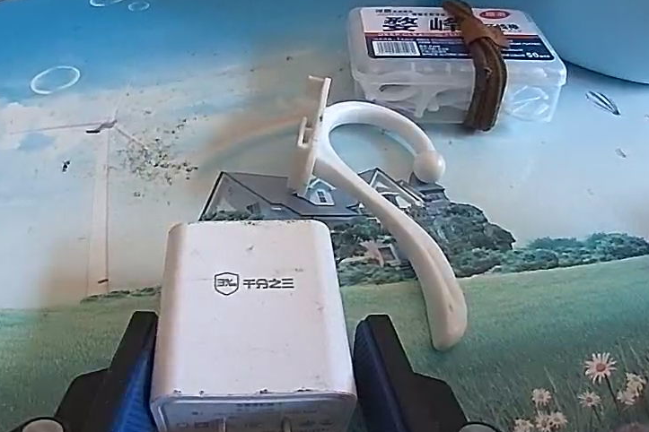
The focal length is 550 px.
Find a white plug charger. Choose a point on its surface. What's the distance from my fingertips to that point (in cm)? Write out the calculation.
Where the fingertips would meet: pixel (258, 332), depth: about 13.1 cm
White plug charger: pixel (253, 349), depth: about 10.2 cm
Ahead = object depth - fingertip depth = 10.2 - 13.1 = -2.9 cm
Right of the fingertips: about -0.1 cm
Down from the fingertips: about -0.4 cm
Total distance = sqrt(ahead^2 + right^2 + down^2) = sqrt((-2.9)^2 + (-0.1)^2 + (-0.4)^2) = 2.9 cm
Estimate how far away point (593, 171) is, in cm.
18.1
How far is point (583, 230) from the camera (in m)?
0.159
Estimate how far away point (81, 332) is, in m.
0.131
